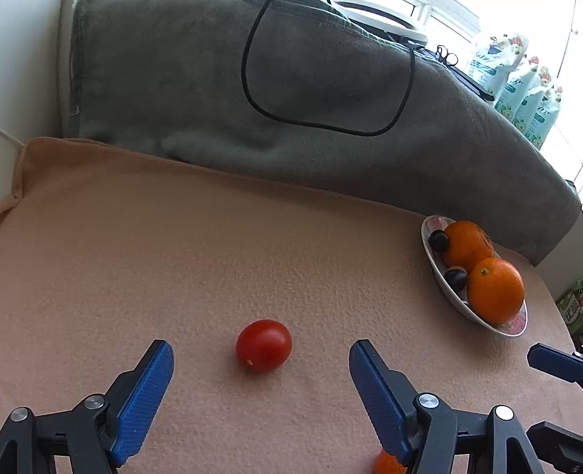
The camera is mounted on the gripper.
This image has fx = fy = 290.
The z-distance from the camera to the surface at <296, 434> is 0.13 m.
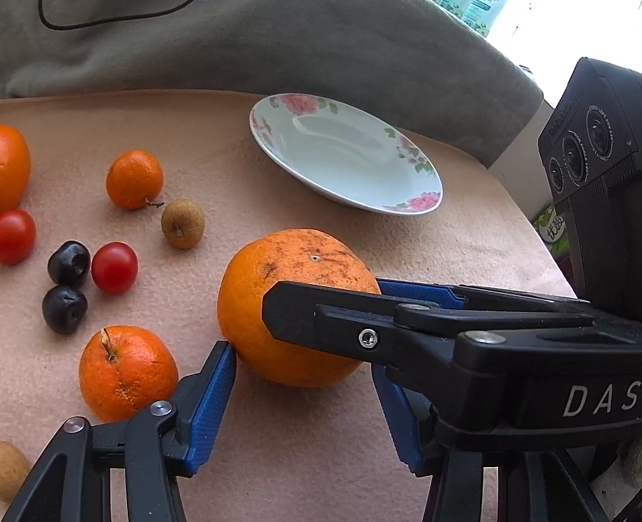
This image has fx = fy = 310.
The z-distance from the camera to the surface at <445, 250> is 0.26 m.
